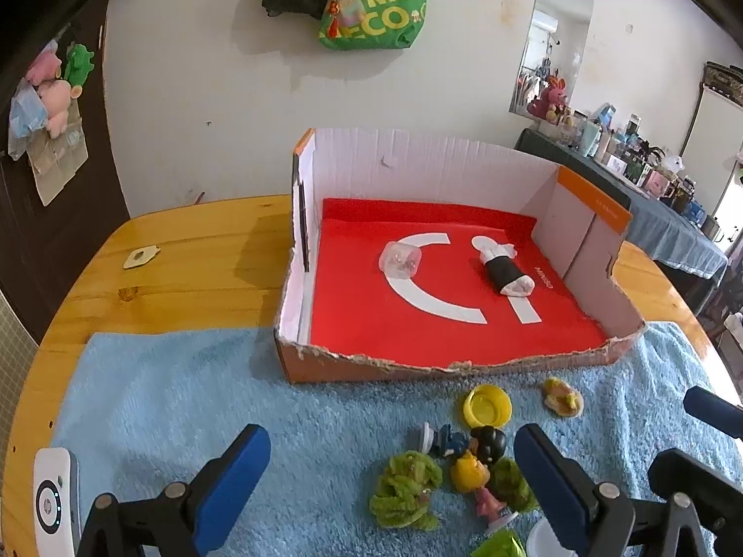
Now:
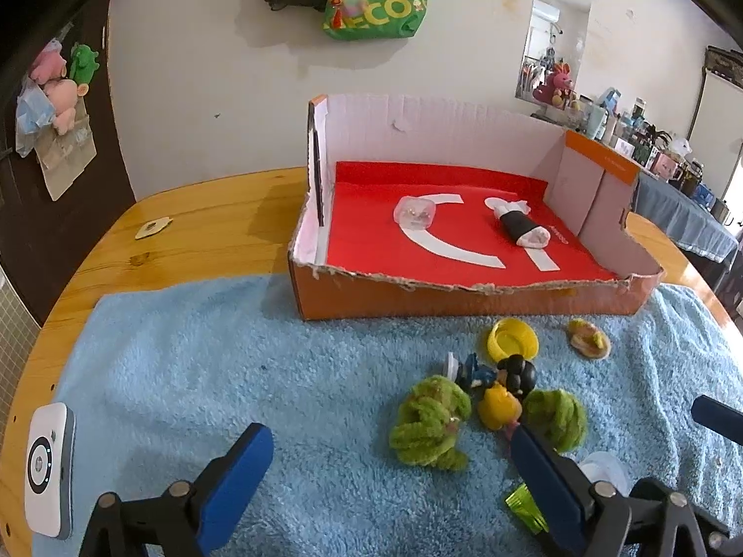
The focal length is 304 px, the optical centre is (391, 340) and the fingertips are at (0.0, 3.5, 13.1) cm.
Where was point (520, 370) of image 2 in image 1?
[491, 440]
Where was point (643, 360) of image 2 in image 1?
[615, 414]
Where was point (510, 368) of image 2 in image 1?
[482, 438]
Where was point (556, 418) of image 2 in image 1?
[520, 487]
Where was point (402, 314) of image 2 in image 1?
[383, 380]
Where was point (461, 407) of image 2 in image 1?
[433, 479]
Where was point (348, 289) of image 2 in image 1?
[331, 366]
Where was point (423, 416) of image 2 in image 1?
[398, 492]
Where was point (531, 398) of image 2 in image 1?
[499, 465]
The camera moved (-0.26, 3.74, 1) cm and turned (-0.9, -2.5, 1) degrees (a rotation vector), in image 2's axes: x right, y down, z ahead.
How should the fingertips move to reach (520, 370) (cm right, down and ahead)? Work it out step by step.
In image 1: (491, 440)
Lens distortion: too large to triangulate
Depth by eye ~ 14.4 cm
Right of the camera ~ 6.5 cm
Down from the camera ~ 1.5 cm
Offset = (right, down, depth) - fingertips = (6.5, 1.5, 14.4) - (0.0, 3.5, 13.1) = (6.5, -2.0, 1.3) cm
Between the fingers? no
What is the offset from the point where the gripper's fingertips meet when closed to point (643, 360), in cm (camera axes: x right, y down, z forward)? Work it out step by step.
In image 1: (615, 414)
Lens distortion: too large to triangulate
Depth by eye ~ 16.9 cm
Right of the camera ~ 18.8 cm
Down from the camera ~ 1.4 cm
Offset = (right, down, depth) - fingertips = (18.8, 1.4, 16.9) - (0.0, 3.5, 13.1) = (18.8, -2.1, 3.8) cm
Between the fingers? no
